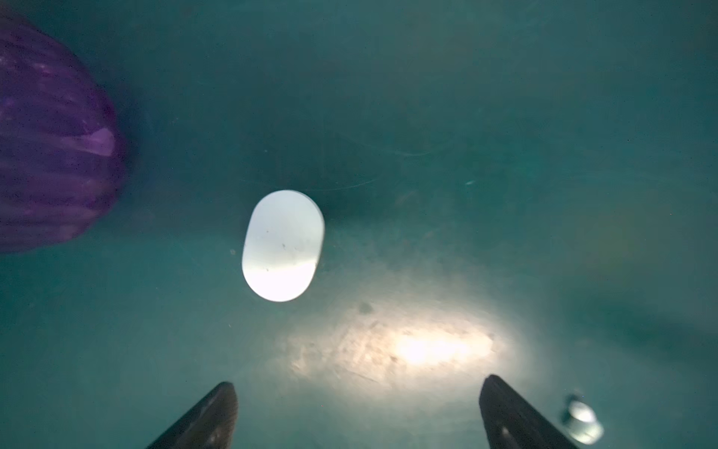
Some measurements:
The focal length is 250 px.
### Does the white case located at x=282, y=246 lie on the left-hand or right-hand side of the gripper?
Looks like left.

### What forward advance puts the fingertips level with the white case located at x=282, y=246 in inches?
2.5 inches more.

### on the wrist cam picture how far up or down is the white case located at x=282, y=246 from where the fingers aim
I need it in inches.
Roughly 0.9 inches up.

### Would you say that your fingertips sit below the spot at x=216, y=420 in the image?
No.

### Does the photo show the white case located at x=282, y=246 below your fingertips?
No.

